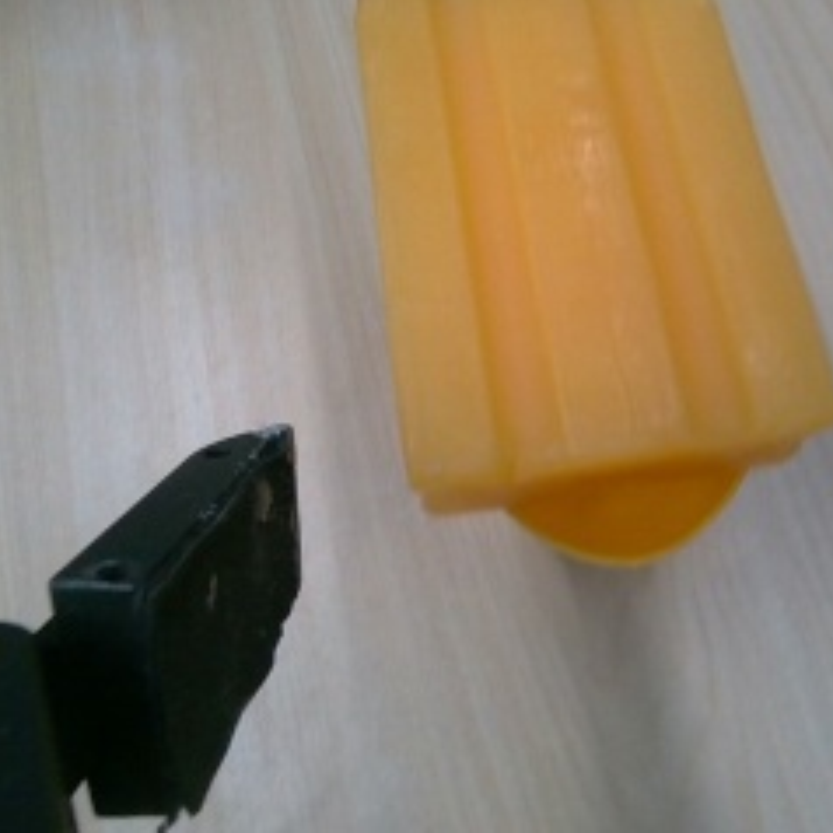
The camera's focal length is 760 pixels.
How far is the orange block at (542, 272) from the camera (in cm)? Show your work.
True size ≈ 7.0 cm
Opposite edges: (385, 291), (788, 244)
Size in the image = √((788 - 385)² + (291 - 244)²) = 406 px
Distance from the camera = focal length · true size / size in the image = 760 · 7.0 / 406 = 13.1 cm
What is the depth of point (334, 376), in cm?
21.8
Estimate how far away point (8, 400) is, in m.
0.217
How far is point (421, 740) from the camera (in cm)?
18.7
